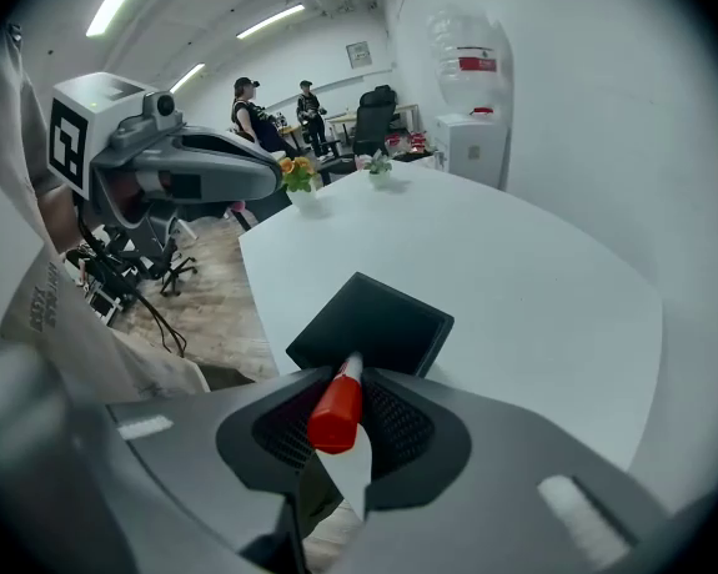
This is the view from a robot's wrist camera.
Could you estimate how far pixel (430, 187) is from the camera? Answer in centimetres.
44.4 cm

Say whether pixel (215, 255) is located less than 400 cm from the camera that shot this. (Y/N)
Y

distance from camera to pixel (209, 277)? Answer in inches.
73.2 in

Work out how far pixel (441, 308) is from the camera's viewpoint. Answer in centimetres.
24.7 cm

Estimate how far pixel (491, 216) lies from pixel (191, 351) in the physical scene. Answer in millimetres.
2122 mm

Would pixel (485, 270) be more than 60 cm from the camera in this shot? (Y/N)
N

